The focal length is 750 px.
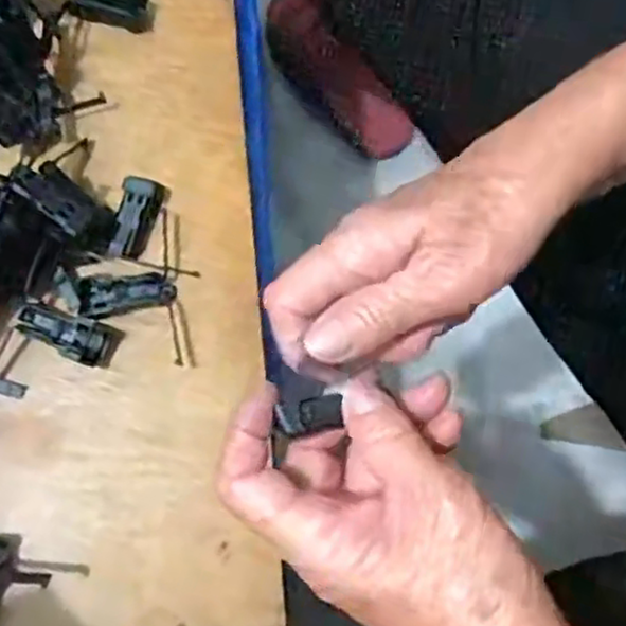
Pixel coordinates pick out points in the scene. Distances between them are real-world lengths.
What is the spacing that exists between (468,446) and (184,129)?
42.3 cm

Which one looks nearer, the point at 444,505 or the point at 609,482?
the point at 444,505

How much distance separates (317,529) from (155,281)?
17.8 cm

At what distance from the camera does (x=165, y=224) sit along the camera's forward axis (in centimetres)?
40.1

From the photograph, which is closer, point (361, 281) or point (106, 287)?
point (361, 281)

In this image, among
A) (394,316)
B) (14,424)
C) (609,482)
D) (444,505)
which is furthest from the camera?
(609,482)

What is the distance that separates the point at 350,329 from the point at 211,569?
0.512ft

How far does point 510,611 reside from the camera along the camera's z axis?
0.237 meters

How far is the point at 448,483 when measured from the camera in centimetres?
25.5

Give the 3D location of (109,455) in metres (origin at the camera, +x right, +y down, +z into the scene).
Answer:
(-0.101, 0.071, 0.375)

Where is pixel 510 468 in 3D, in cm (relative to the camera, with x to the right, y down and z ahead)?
(17.8, 14.0, 70.0)

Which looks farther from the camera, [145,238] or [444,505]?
[145,238]

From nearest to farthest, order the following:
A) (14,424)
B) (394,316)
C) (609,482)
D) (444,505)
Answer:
(444,505) < (394,316) < (14,424) < (609,482)

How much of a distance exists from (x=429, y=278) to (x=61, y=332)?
0.206 metres

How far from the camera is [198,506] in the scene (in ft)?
1.217

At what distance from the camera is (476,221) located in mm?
266

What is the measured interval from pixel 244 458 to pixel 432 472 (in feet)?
0.220

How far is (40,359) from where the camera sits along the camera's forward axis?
386mm

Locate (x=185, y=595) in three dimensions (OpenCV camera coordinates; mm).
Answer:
(-60, 132, 362)

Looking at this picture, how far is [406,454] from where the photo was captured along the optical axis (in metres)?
0.264

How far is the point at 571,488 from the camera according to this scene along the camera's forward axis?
690mm

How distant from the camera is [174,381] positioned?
38.6 cm

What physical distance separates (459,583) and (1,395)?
25.1 centimetres
